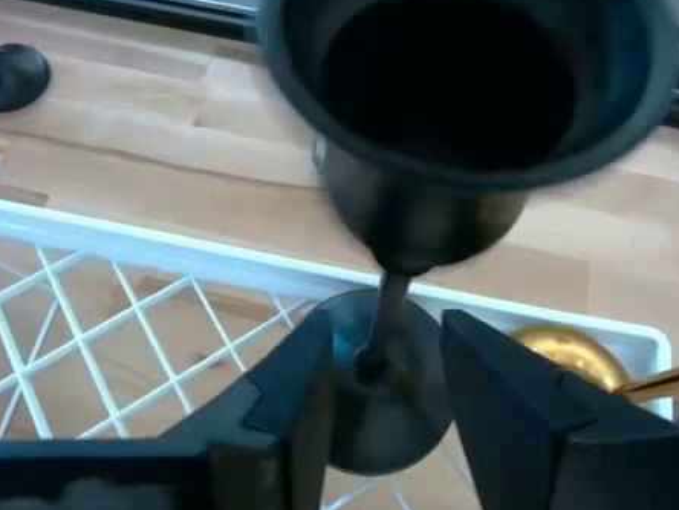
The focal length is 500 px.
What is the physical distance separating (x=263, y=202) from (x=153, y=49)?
0.189 m

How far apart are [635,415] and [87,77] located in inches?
19.06

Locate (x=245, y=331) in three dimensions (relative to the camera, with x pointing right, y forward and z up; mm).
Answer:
(-65, 347, -53)

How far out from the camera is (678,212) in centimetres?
37.9

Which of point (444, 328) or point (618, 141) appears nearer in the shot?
point (618, 141)

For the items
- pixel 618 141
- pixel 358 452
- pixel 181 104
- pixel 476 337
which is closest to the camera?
pixel 618 141

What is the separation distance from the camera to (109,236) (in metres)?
0.209

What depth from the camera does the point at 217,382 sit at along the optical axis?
33.5cm

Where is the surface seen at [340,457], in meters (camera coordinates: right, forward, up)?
(0.000, 0.171, -0.069)

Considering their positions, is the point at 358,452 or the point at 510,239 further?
the point at 510,239

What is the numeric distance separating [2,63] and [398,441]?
1.501ft

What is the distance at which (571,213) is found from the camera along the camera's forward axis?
380 mm

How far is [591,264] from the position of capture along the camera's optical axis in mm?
365

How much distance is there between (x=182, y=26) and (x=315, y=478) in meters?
0.467

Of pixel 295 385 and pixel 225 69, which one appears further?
pixel 225 69

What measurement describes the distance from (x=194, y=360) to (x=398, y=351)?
209 millimetres

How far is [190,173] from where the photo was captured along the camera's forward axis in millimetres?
396

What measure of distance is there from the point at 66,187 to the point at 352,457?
334mm

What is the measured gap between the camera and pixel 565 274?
1.187 feet

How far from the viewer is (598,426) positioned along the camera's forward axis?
0.198 feet

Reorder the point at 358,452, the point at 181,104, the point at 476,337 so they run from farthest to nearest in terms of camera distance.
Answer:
the point at 181,104 → the point at 358,452 → the point at 476,337

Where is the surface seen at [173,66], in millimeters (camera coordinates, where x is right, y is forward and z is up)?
(-145, 438, 164)

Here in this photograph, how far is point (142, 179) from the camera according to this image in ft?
1.294
